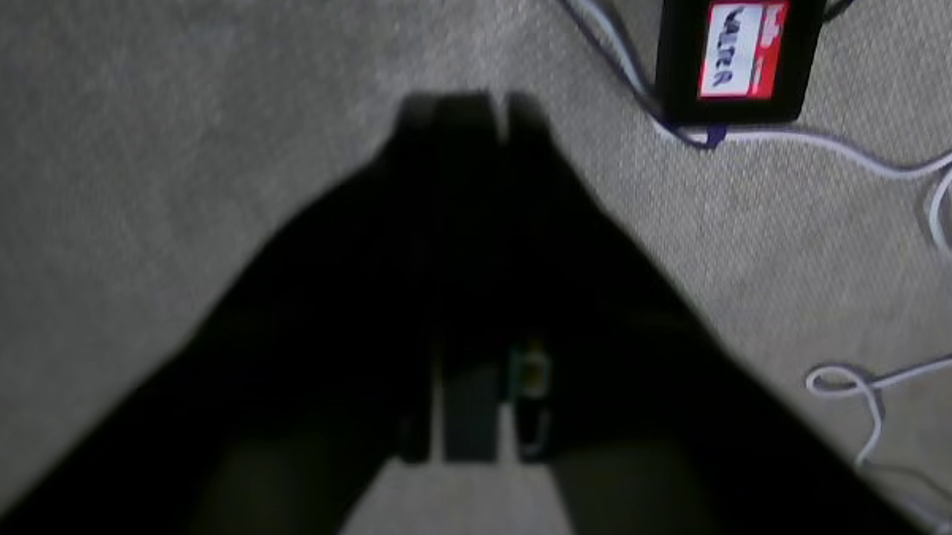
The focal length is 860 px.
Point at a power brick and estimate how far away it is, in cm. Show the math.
Pixel: (745, 43)
Endpoints: (660, 24), (816, 38)
Size in the image = sqrt((816 - 660)^2 + (38 - 24)^2) = 157 px
Actual size: about 10.5 cm
Distance from the camera = focal length * actual size / size in the image = 860 * 10.5 / 157 = 57.5 cm
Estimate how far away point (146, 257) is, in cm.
85.1
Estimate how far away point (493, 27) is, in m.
0.688
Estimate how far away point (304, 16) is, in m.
0.682
